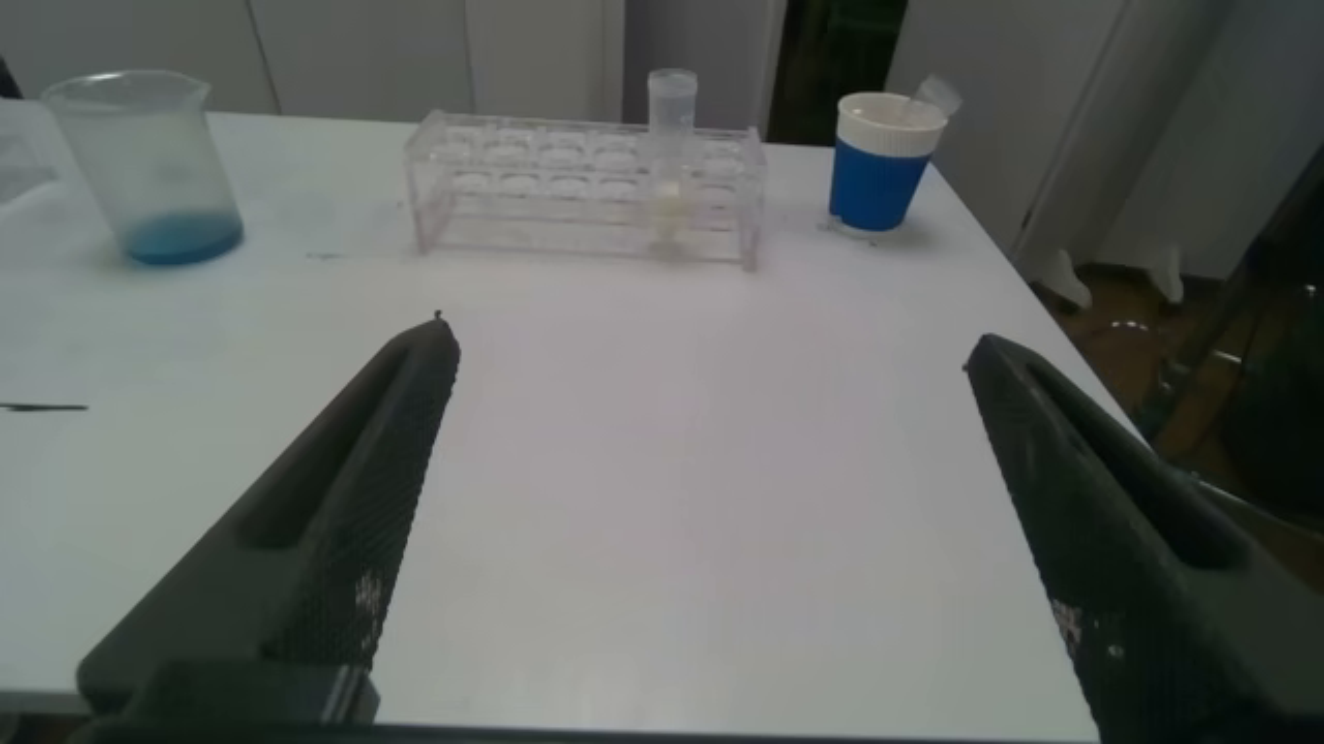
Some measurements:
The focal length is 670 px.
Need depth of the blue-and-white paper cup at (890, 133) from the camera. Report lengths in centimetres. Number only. 46.2
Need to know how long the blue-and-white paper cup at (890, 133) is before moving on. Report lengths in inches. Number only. 3.9
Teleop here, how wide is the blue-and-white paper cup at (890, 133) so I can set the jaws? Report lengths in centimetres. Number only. 6.6
